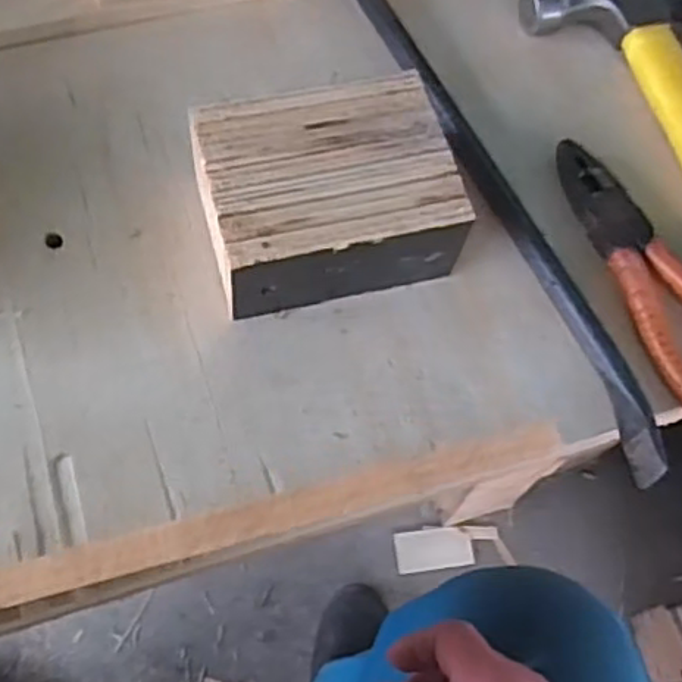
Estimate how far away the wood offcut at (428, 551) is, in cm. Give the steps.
Edge pixels: (395, 555), (472, 543)
Physical span: about 9.7 cm
Apparent span = sqrt((472 - 395)^2 + (555 - 543)^2) = 78 px
Focal length: about 860 px
Distance from the camera = focal length * physical span / apparent span = 860 * 9.7 / 78 = 106.9 cm
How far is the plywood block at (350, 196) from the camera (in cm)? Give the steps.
Edge pixels: (205, 217), (456, 162)
Physical span: about 13.2 cm
Apparent span = sqrt((456 - 205)^2 + (217 - 162)^2) = 257 px
Distance from the camera = focal length * physical span / apparent span = 860 * 13.2 / 257 = 44.2 cm
